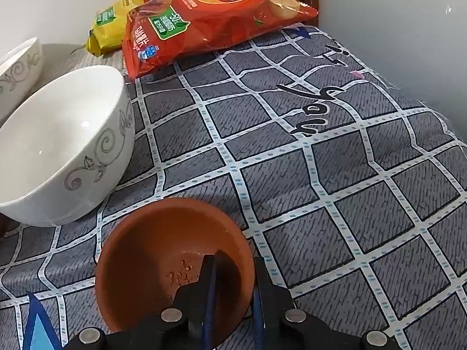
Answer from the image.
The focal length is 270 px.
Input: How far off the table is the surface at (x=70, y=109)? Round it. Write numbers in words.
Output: Four centimetres.
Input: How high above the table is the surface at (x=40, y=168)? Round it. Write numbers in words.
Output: Two centimetres.
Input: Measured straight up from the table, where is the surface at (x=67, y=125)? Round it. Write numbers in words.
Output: Three centimetres.
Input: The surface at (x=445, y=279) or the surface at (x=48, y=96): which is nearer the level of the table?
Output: The surface at (x=445, y=279).
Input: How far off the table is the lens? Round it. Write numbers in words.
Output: Twelve centimetres.
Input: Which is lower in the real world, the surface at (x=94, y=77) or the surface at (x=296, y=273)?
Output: The surface at (x=296, y=273).
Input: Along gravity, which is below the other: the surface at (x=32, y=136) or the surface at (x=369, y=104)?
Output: The surface at (x=369, y=104).
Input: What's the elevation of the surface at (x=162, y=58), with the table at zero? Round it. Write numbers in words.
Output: Three centimetres.
